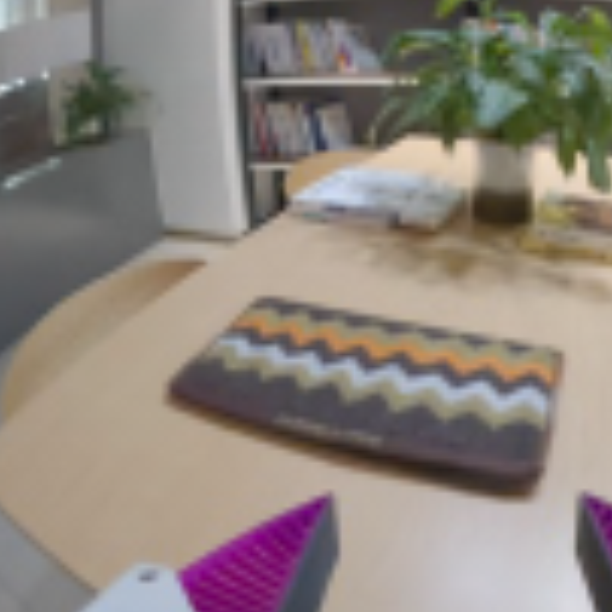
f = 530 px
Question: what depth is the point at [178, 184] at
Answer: 2.761 m.

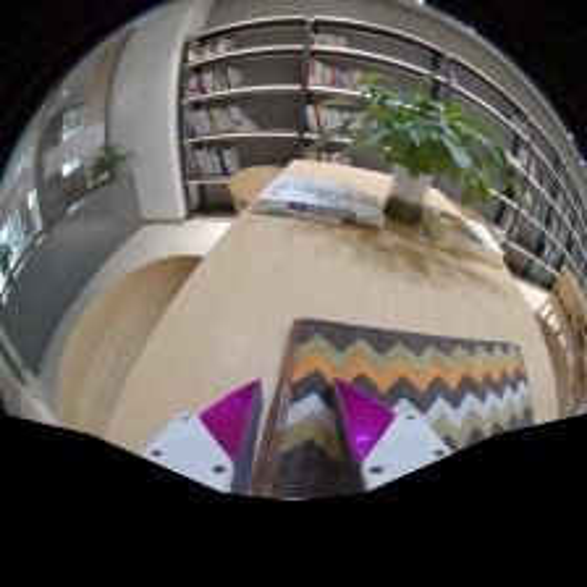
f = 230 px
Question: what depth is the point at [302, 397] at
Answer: 0.174 m.

